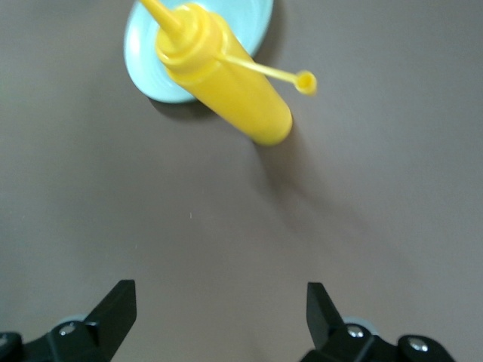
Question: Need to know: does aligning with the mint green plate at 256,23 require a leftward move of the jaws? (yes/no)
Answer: No.

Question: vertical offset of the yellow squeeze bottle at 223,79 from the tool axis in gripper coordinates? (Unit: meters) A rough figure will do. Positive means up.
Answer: 0.12

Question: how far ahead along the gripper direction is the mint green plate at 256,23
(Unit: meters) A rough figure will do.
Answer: 0.17

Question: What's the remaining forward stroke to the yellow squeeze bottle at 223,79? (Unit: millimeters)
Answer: 24

